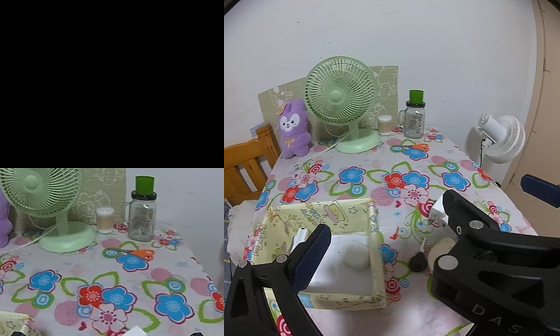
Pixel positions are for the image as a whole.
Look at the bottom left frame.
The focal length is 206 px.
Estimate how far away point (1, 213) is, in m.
0.56
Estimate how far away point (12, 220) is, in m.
0.66
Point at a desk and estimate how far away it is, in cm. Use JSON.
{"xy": [75, 269], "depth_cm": 49.3}
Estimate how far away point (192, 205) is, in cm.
68.1
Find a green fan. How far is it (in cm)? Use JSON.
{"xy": [42, 189], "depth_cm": 40.8}
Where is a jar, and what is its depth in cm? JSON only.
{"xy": [142, 216], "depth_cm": 55.1}
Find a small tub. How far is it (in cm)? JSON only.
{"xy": [105, 220], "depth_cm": 61.8}
